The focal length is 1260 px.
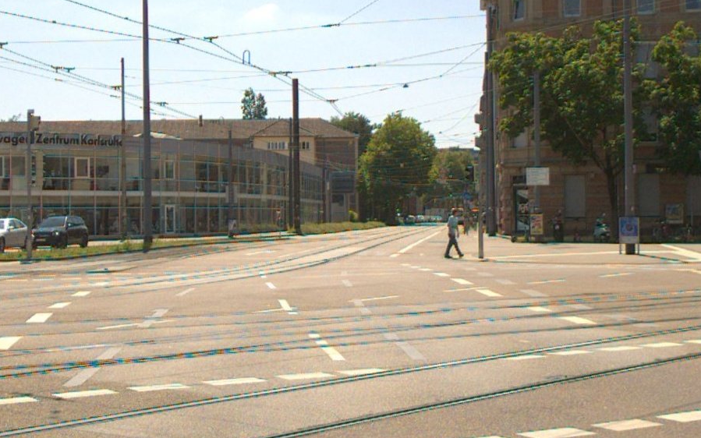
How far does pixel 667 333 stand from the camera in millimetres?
15188

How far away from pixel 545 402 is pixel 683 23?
66771mm

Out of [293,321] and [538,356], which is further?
[293,321]

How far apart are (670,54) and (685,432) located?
188ft

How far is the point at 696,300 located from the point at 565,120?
45409mm

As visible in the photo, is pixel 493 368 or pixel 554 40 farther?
pixel 554 40

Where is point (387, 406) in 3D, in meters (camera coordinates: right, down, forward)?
(0.27, 1.33, 9.48)

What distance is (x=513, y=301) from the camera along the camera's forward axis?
2093cm

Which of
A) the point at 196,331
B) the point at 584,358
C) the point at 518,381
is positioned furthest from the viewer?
the point at 196,331

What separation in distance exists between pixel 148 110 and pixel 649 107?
100.0 feet

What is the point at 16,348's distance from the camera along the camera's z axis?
1355 cm

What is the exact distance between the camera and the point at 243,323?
17.0 metres

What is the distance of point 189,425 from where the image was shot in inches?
334

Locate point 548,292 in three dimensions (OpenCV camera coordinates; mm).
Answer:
(3516, 1256, 23068)

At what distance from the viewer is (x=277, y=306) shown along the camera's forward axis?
1987 cm

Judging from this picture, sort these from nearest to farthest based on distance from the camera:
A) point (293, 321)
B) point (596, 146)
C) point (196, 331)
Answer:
point (196, 331), point (293, 321), point (596, 146)

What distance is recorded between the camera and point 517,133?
66595mm

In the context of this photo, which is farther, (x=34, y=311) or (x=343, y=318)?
(x=34, y=311)

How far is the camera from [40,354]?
1287 centimetres

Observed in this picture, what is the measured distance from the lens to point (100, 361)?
12295mm

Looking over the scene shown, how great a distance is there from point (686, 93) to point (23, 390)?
57.5 m

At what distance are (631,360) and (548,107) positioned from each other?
54.7 m

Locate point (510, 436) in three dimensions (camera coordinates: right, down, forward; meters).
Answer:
(1.03, 1.35, 8.40)
